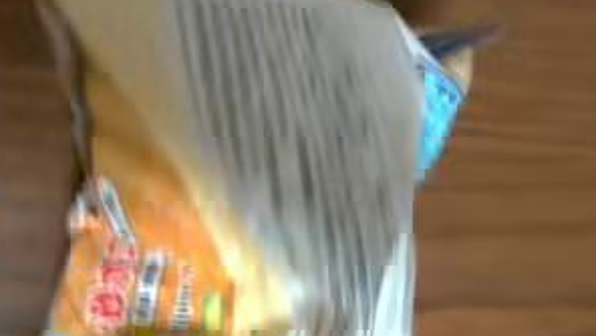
[request] Tell me if the point at 321,290 is beyond 7 cm from the camera.
[reply] Yep
[request] Tell me if the point at 27,288 is beyond 37 cm from the camera.
[reply] Nope
[request] Tell me if the point at 75,266 is beyond 10 cm from the camera.
[reply] Yep
[request] Tell me if the point at 59,131 is beyond 34 cm from the camera.
[reply] Nope
[request] Tell me if the point at 476,121 is beyond 30 cm from the camera.
[reply] Nope
[request] Tell me if the point at 268,248 is beyond 7 cm from the camera.
[reply] Yep
[request] Checking: how far is the point at 484,69 from my camera right now in cm?
[reply] Around 22.9 cm
